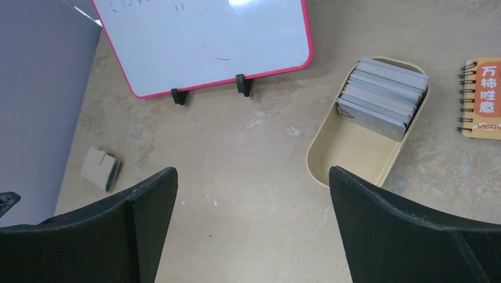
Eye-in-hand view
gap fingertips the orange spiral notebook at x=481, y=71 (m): 0.341
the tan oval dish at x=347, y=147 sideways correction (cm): 13.4 to the right
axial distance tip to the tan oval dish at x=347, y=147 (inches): 5.9
